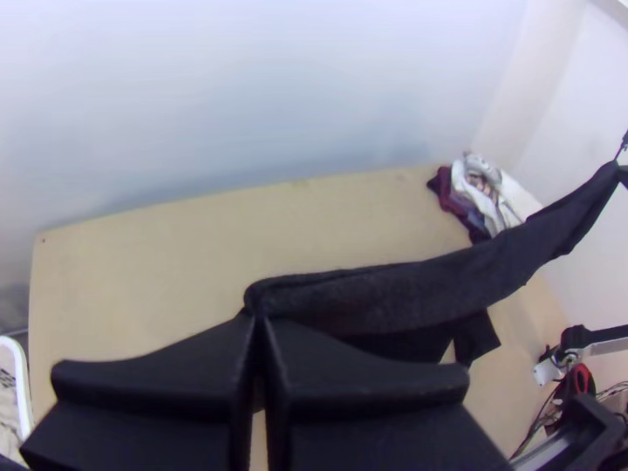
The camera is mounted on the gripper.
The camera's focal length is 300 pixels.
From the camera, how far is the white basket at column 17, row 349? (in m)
~0.269 meters
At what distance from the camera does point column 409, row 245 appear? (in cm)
~65.0 centimeters
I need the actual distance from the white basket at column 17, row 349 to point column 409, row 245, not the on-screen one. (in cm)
~78.1 centimeters
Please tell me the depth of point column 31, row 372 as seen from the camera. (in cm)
~26.5 centimeters
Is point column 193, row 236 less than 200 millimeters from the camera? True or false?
false
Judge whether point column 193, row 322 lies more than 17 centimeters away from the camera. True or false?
true
